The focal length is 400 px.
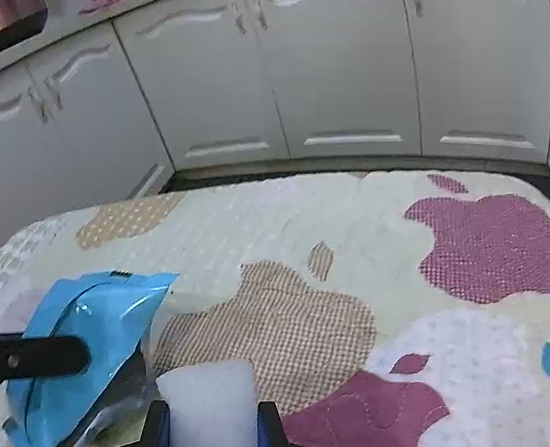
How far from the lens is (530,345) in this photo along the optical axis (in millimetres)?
181

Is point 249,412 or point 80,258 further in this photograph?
point 80,258

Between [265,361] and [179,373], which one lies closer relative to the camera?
[179,373]

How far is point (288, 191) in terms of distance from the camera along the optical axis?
346 mm

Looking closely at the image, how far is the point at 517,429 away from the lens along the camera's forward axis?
5.77 inches

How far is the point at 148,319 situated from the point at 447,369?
0.151 meters

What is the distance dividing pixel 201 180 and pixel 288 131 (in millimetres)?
394

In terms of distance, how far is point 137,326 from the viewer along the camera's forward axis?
17.1 cm

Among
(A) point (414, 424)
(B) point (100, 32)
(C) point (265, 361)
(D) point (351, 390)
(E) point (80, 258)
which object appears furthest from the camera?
(B) point (100, 32)

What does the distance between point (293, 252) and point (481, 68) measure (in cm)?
110.1

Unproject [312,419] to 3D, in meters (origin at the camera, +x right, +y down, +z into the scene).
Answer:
(0.021, 0.092, 0.175)

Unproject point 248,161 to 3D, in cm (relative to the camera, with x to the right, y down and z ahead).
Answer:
(-9.2, -22.4, 144.6)

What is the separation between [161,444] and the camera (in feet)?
0.281

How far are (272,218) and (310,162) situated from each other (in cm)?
110.3

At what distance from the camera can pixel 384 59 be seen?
1.108m

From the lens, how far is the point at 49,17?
134.9 centimetres

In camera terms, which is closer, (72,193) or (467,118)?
(72,193)

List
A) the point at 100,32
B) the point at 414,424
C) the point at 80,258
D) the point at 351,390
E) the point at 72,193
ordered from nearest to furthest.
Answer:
the point at 414,424 < the point at 351,390 < the point at 80,258 < the point at 72,193 < the point at 100,32

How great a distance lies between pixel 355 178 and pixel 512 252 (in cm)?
14.6

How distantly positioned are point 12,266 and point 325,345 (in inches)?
13.60

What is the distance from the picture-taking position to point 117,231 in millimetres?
360

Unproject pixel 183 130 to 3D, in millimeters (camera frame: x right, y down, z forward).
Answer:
(-320, -347, 1417)

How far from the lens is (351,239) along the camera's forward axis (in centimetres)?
28.0
